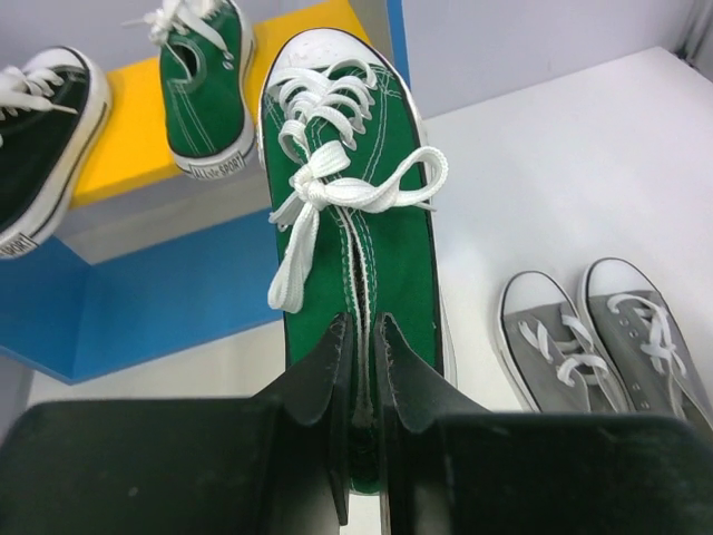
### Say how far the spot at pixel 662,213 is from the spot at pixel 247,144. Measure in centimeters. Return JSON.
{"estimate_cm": 53.1}

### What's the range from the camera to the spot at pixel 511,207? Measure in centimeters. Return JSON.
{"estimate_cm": 61.1}

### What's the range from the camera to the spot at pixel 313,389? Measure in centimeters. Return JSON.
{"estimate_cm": 8.3}

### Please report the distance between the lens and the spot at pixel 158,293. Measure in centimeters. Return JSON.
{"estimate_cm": 63.0}

